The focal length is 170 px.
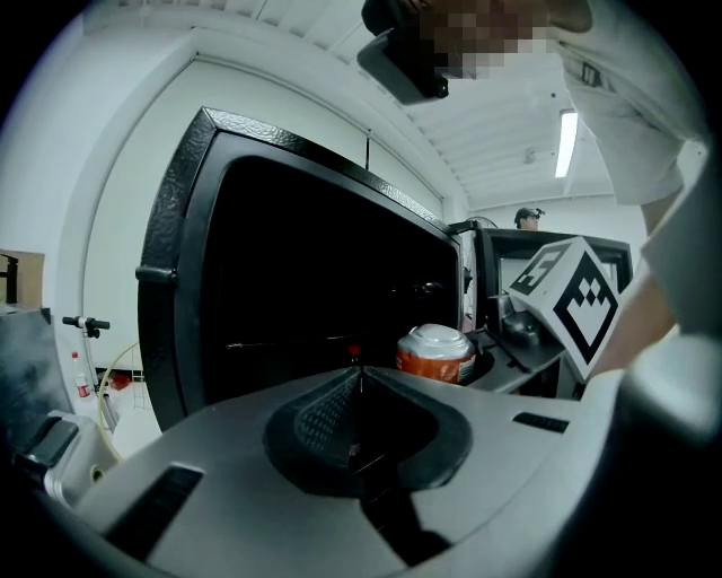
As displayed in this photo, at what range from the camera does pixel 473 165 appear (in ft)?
6.315

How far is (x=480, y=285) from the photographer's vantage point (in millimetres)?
240

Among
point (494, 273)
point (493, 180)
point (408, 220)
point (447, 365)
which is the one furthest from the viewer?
point (493, 180)

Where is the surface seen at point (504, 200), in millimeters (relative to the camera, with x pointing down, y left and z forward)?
(-1628, -2615, 2383)

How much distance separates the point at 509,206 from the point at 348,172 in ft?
12.610

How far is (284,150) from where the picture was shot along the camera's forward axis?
95 mm

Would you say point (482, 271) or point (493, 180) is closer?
point (482, 271)

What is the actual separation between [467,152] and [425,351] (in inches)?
111.38

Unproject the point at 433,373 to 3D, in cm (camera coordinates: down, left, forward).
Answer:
(6.2, -5.2, 11.2)

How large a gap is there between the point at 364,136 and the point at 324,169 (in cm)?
188.8

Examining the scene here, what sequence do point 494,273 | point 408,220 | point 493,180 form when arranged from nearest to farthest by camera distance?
point 408,220 → point 494,273 → point 493,180

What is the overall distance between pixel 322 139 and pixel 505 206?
130.97 inches

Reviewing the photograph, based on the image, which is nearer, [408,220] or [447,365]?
[447,365]

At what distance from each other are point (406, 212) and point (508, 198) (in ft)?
12.241

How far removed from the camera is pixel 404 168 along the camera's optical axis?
178.1 cm

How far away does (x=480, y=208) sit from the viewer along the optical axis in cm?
270.7

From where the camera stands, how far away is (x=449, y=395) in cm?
6.6

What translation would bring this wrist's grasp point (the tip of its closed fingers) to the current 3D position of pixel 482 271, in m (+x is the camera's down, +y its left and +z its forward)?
(-0.081, -0.181, 0.127)

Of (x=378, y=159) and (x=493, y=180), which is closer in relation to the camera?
(x=378, y=159)

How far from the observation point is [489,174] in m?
2.010

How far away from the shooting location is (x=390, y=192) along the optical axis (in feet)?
0.537

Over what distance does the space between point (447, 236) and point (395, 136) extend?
1916mm

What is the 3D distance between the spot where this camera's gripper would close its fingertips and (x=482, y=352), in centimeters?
10.1

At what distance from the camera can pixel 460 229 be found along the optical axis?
0.271m

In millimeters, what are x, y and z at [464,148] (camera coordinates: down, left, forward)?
(-1847, -1335, 1661)
